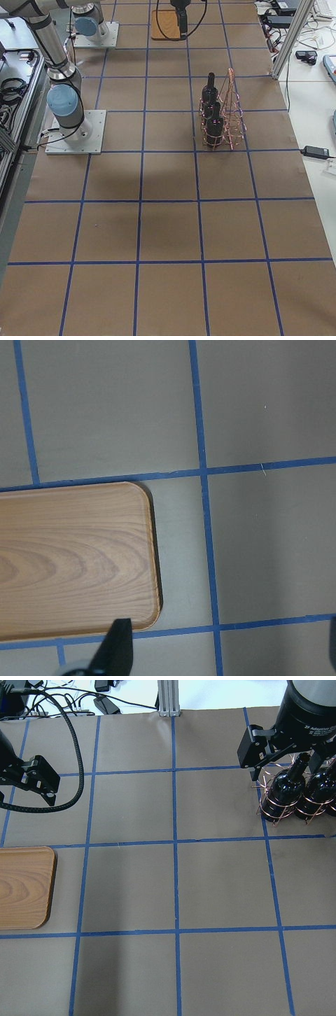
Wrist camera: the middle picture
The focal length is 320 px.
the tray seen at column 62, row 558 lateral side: left
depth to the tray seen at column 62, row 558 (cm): 48
